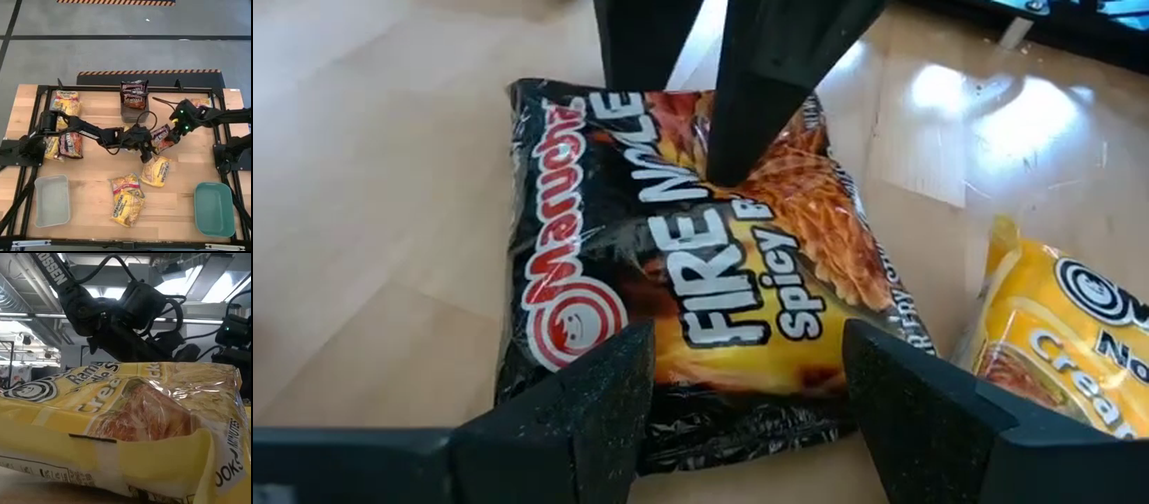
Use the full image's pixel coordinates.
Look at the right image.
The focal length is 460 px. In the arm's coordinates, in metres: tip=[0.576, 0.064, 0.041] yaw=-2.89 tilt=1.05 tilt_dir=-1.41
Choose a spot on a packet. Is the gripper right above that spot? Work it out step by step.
Packet: pixel (688, 266)
Spot straight below the gripper: (743, 341)
Gap right in the image ≈ -0.015 m
Gap up in the image ≈ 0.019 m
Image right, in the arm's axes = (cos(yaw), sin(yaw)) = (cos(-2.89), sin(-2.89)) = (-0.969, -0.249)
Image up, in the arm's axes = (-sin(yaw), cos(yaw)) = (0.249, -0.969)
Move = gap right × image right + gap up × image up = -0.015 × (-0.969, -0.249) + 0.019 × (0.249, -0.969) = (0.019, -0.015) m
New position = tip + move = (0.576, 0.064) + (0.019, -0.015) = (0.595, 0.049) m
Length of the move = √(0.019² + (-0.015)²) = 0.024 m
Lined up (within 0.02 m)? 0.024 ≥ 0.02, so no
